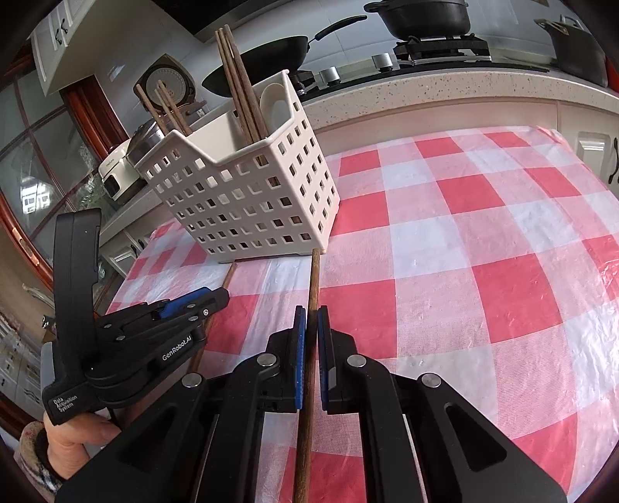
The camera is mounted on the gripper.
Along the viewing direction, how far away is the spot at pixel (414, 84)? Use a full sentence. Seen from the camera, the spot at pixel (414, 84) lies at a depth of 23.5 centimeters.
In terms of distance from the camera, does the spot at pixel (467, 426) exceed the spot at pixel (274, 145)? no
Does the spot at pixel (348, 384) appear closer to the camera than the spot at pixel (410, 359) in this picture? yes
